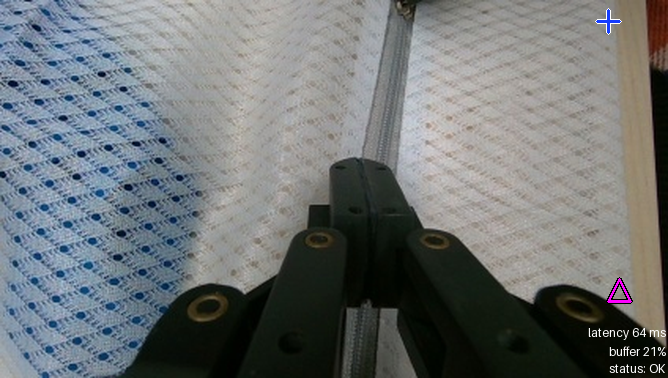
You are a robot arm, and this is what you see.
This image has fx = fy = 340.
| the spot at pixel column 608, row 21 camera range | 5.1 in |
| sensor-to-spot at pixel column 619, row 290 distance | 3.9 in |
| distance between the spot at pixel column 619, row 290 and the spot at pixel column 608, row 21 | 4.0 in |
